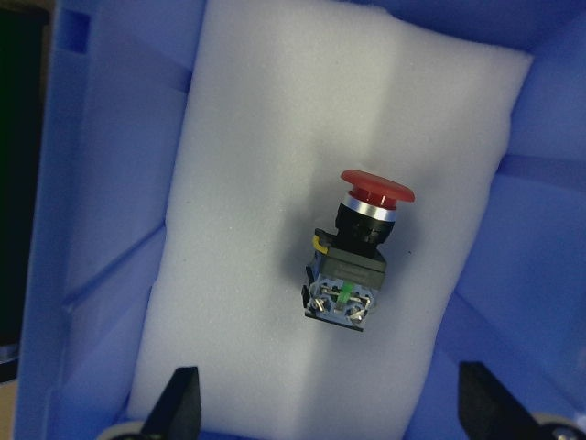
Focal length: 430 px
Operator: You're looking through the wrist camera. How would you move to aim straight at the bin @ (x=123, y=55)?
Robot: 0.066 m to the left, then 0.112 m up
